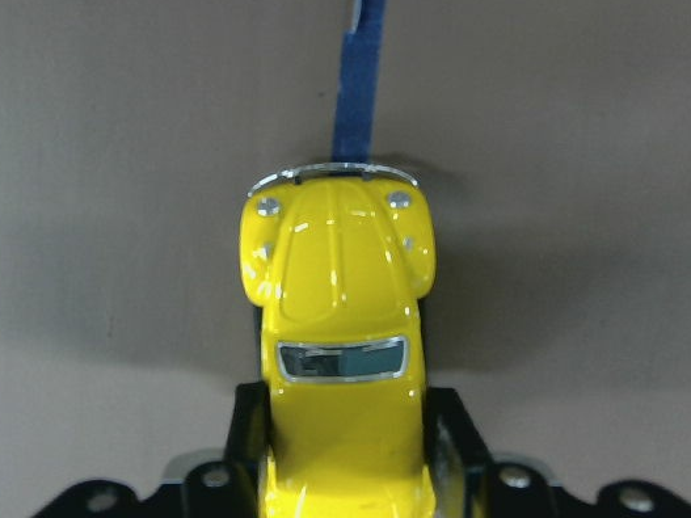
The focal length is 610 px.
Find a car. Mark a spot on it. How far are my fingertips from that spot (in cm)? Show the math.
Where the fingertips would meet: at (345, 423), depth ≈ 16.0 cm
Car: at (337, 236), depth ≈ 14.3 cm
Forward = object depth - fingertip depth = 14.3 - 16.0 = -1.7 cm
Right of the fingertips ≈ -0.3 cm
Down from the fingertips ≈ -5.0 cm
Distance = √(forward² + right² + down²) = √((-1.7)² + (-0.3)² + (-5.0)²) = 5.3 cm
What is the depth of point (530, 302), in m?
0.16
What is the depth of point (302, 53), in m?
0.15
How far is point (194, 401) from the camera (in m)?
0.17
